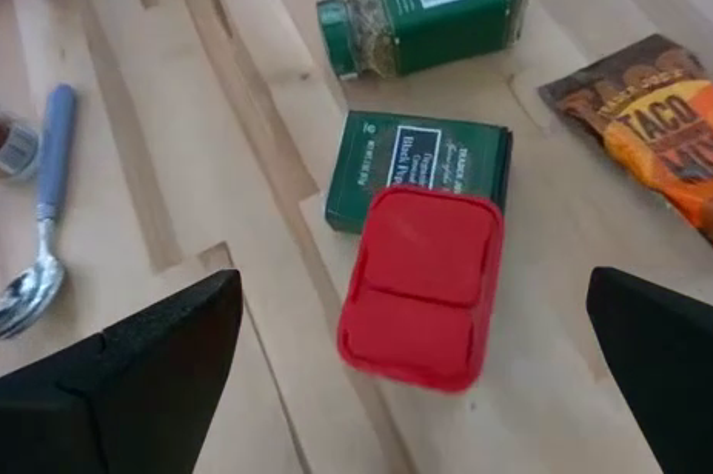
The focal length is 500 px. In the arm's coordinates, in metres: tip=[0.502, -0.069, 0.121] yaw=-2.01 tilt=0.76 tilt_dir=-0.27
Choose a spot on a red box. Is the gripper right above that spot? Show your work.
Red box: at (424, 287)
Where the gripper would land: (430, 325)
Offset right in the image ≈ -0.001 m
Offset up in the image ≈ 0.013 m
Image right, in the arm's axes = (cos(yaw), sin(yaw)) = (cos(-2.01), sin(-2.01)) = (-0.425, -0.905)
Image up, in the arm's axes = (-sin(yaw), cos(yaw)) = (0.905, -0.425)
Move = offset right * image right + offset up * image up = -0.001 * (-0.425, -0.905) + 0.013 * (0.905, -0.425) = (0.012, -0.005) m
Goal = tip + move = (0.502, -0.069) + (0.012, -0.005) = (0.514, -0.074) m
Length of the move = sqrt(0.012^2 + (-0.005)^2) = 0.013 m
Lined up (within 0.02 m)? 0.013 < 0.02, so yes
